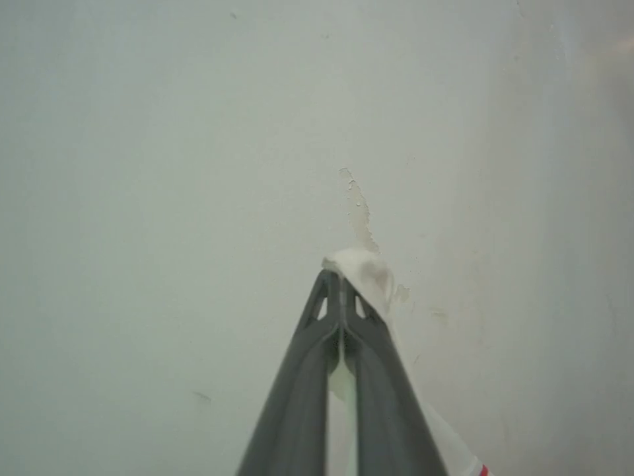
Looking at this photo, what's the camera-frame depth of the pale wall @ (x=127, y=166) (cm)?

roughly 31.5 cm

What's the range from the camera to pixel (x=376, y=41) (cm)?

roughly 38.5 cm

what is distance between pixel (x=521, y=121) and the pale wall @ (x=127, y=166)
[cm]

roughly 48.0 cm

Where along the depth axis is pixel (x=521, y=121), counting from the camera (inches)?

roughly 16.5 in

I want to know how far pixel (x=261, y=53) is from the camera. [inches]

roughly 13.8 in

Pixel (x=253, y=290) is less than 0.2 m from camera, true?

no

